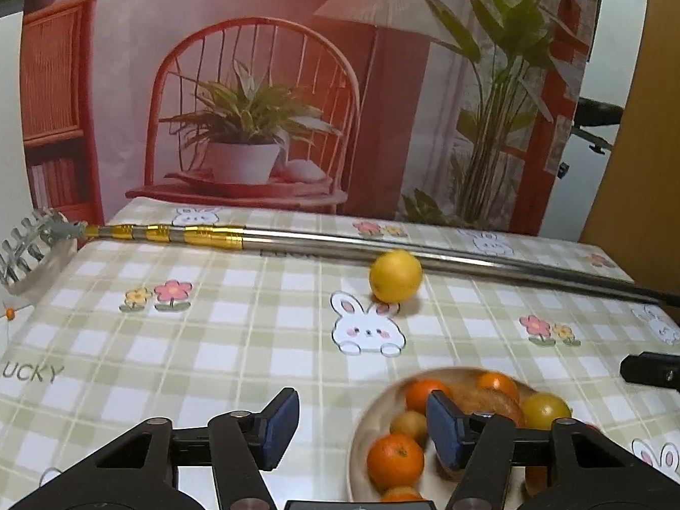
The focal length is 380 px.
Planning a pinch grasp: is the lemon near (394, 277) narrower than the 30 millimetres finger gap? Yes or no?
No.

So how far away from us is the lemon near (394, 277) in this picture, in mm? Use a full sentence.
The lemon near (394, 277) lies at roughly 379 millimetres from the camera.

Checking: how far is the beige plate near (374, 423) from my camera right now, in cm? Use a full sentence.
The camera sees the beige plate near (374, 423) at a depth of 25.6 centimetres.

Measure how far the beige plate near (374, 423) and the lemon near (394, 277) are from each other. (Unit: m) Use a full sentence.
The vector from the beige plate near (374, 423) to the lemon near (394, 277) has a length of 0.168 metres.

